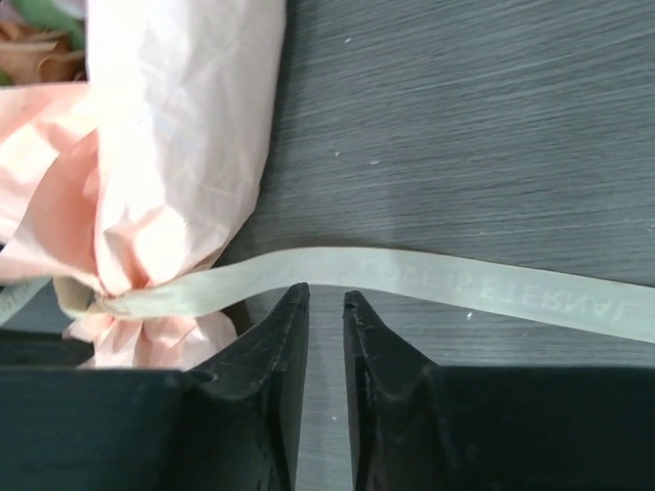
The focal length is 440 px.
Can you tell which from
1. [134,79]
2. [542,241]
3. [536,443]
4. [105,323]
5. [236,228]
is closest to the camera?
[536,443]

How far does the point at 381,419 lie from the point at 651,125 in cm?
18.2

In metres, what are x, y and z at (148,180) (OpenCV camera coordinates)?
(-0.077, -0.028, 0.191)

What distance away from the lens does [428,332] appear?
230 mm

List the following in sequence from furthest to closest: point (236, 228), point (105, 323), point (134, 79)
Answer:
point (105, 323) → point (236, 228) → point (134, 79)

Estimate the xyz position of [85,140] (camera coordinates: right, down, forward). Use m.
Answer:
(-0.121, -0.053, 0.222)

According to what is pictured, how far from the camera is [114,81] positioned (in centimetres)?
18.2

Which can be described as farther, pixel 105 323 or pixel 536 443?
pixel 105 323

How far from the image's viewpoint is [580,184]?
19.1 centimetres

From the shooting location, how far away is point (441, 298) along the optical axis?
224 mm

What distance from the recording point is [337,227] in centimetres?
24.4

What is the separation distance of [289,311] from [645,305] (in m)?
0.161

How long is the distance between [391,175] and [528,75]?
76 millimetres

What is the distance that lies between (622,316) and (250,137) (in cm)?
18.9

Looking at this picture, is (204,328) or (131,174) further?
(204,328)

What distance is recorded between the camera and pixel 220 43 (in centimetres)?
19.0

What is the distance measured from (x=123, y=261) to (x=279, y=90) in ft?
0.406

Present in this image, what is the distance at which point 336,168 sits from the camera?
24.0 centimetres

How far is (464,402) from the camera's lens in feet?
0.124

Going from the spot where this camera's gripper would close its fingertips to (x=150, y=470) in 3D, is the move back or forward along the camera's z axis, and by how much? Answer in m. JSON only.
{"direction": "back", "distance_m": 0.112}

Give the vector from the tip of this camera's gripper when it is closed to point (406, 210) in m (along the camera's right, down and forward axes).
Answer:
(0.042, -0.035, 0.077)

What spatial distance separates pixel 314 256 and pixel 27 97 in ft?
0.540

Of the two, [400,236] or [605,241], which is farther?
[400,236]

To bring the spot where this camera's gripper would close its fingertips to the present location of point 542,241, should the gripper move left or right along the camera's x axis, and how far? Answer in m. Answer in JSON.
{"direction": "right", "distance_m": 0.100}

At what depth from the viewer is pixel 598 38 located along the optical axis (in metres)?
0.181

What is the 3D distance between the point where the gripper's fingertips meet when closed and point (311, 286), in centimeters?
10.7

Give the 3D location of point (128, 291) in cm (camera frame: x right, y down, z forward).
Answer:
(-9.8, 2.2, 21.8)
